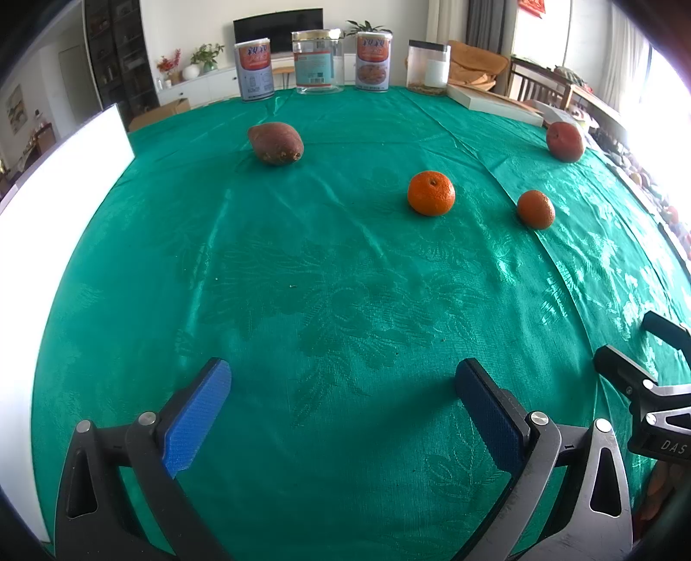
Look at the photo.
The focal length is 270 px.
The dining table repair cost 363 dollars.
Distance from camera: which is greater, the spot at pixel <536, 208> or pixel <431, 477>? the spot at pixel <536, 208>
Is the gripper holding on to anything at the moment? No, the gripper's jaws are open and there is nothing between them.
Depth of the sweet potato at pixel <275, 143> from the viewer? approximately 18.5 cm
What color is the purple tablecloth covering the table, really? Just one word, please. Green
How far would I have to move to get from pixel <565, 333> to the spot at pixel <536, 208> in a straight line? approximately 9.4 cm
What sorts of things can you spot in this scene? I can see a sweet potato, a tangerine, a small brownish-orange oval item, a round reddish fruit, some canisters and jars, a tablecloth, and a TV and plants in the background.
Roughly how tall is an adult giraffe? An adult giraffe is usually around 4.5 to 5.5 metres tall.
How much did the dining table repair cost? The dining table repair cost 363 dollars.
